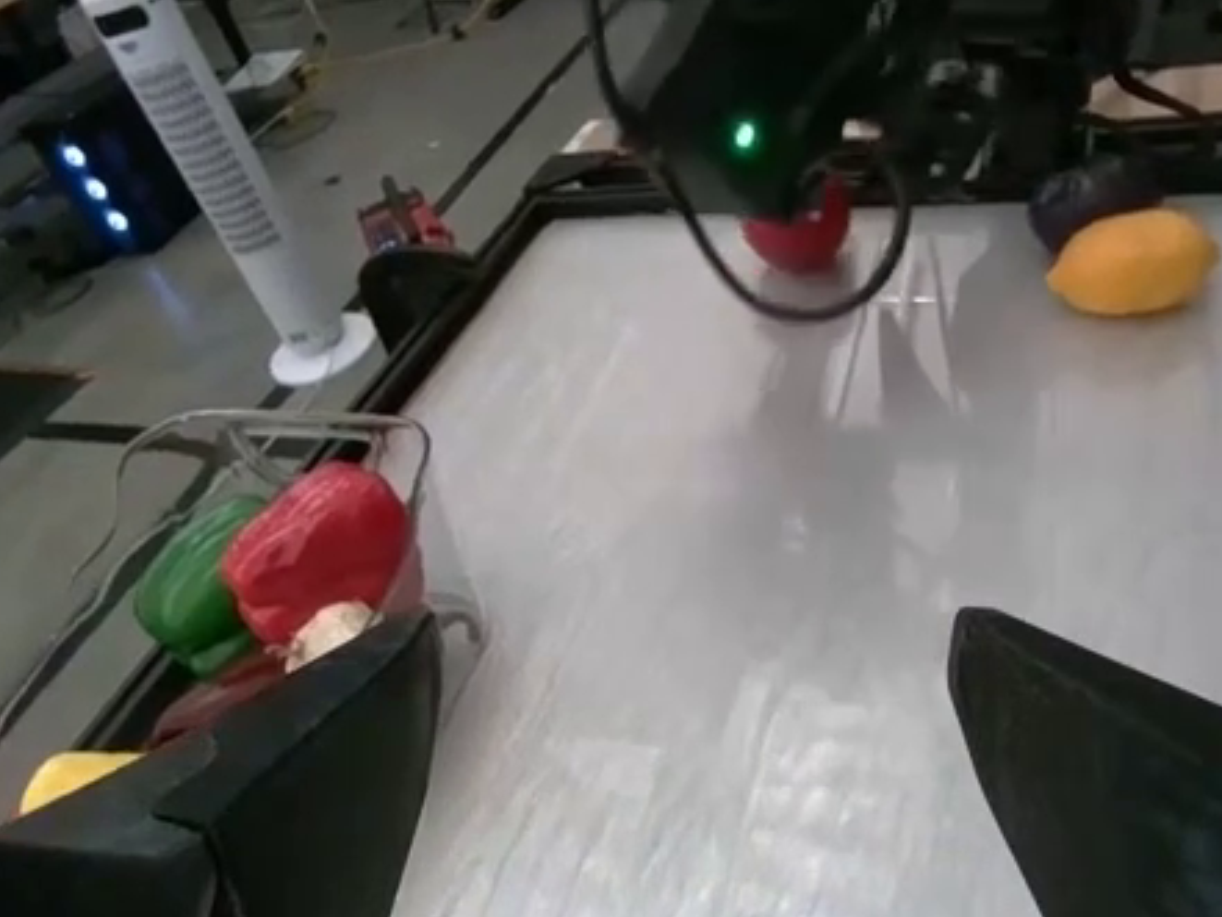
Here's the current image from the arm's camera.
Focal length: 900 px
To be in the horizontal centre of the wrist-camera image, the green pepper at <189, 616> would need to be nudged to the right.
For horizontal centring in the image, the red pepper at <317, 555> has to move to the right.
